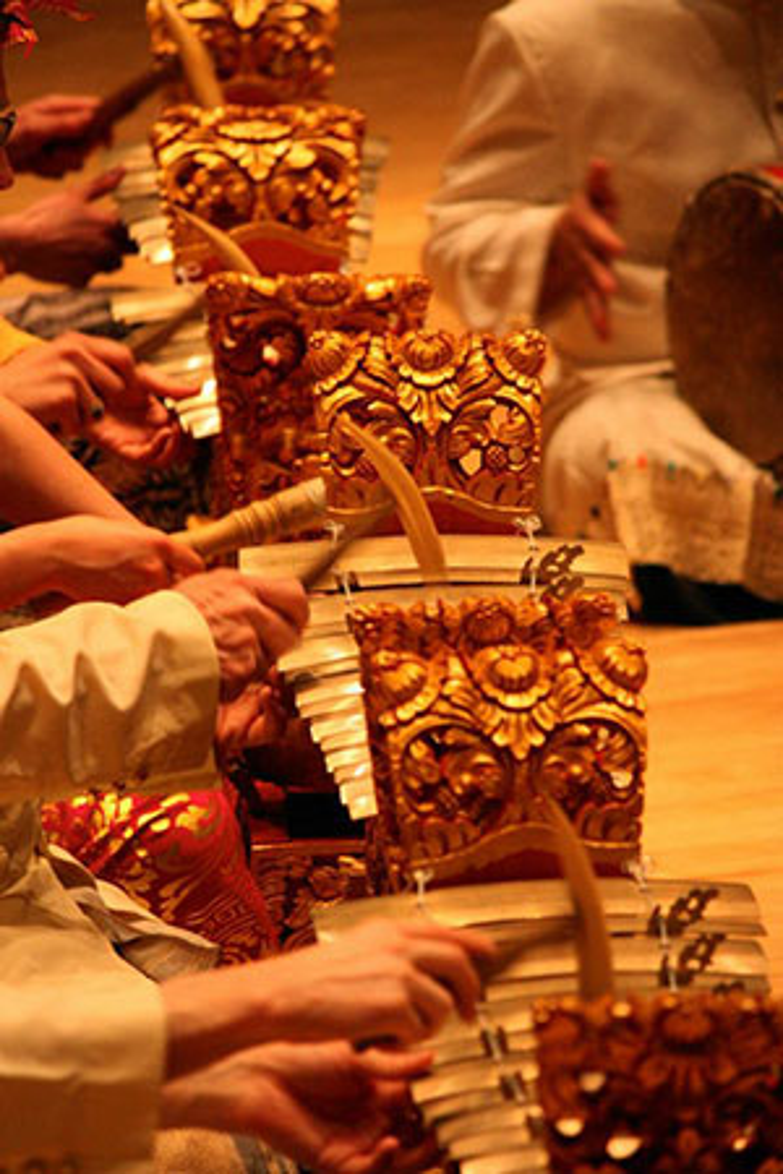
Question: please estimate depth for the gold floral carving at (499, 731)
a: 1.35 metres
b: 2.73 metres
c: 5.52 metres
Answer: b: 2.73 metres

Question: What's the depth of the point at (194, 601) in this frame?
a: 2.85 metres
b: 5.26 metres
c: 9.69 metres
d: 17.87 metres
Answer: a: 2.85 metres

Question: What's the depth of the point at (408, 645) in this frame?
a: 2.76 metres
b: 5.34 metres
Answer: a: 2.76 metres

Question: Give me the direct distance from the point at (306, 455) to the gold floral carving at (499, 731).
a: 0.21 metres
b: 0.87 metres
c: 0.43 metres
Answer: b: 0.87 metres

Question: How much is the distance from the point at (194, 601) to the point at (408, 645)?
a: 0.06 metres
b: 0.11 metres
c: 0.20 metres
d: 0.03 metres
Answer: c: 0.20 metres

